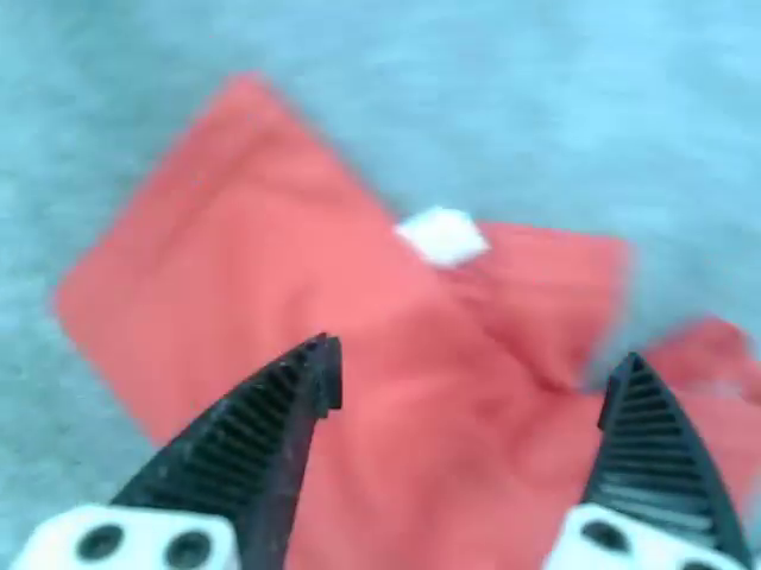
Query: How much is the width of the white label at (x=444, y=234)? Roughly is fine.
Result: approx. 2 centimeters
